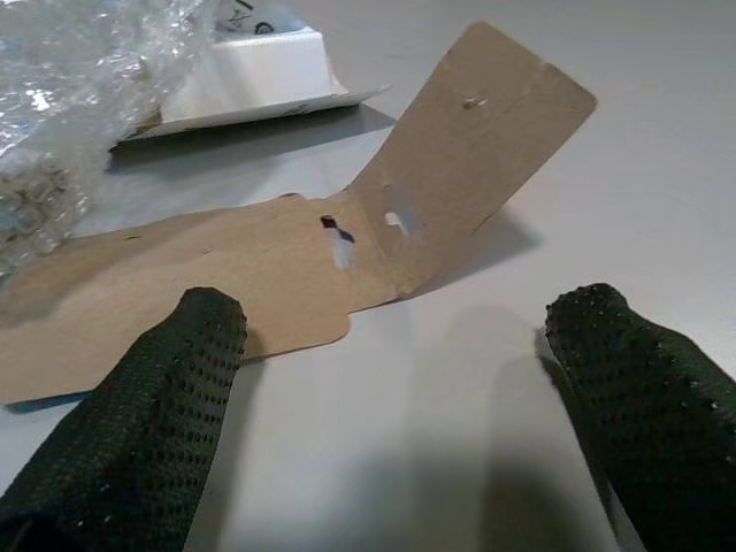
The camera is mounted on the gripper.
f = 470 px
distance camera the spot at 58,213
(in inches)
5.4 in
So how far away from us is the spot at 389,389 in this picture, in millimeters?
101 mm
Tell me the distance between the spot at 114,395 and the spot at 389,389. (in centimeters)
5.5 cm
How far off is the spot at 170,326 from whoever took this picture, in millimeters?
76 mm
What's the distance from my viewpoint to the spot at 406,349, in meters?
0.108 m
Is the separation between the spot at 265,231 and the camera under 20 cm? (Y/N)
Y
